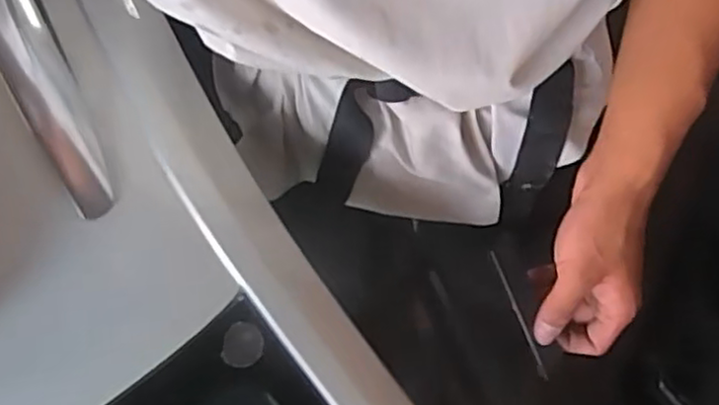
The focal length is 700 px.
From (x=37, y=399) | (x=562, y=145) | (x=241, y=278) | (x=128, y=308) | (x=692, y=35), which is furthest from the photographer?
(x=128, y=308)

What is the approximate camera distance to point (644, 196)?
434 mm

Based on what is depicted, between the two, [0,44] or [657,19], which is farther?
[0,44]

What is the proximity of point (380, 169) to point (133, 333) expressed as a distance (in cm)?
90.6

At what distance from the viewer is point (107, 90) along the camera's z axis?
476mm

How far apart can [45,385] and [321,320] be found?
0.90 meters

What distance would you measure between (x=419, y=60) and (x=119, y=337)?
1083 mm

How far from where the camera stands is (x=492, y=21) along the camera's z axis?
1.179 ft

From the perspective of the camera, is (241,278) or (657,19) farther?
(241,278)

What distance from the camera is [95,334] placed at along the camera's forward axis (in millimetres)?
1270

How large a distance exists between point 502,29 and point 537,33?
2.3 cm

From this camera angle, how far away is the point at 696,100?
1.354 feet

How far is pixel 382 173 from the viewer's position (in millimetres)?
546

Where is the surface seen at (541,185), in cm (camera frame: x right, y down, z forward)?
(14.9, -1.4, 57.2)

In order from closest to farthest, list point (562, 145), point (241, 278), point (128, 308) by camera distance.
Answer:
point (241, 278) → point (562, 145) → point (128, 308)

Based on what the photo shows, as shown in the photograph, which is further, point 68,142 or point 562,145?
point 562,145

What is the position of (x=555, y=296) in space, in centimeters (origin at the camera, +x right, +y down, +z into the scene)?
(13.0, 6.3, 46.5)

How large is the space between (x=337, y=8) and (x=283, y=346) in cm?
23.5

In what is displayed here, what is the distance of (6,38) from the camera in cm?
47.1

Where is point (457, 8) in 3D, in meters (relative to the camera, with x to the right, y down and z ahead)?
(0.050, -0.098, 0.353)

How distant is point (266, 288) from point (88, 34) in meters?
0.21

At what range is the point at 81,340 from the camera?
48.87 inches

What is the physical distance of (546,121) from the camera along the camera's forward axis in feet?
1.64
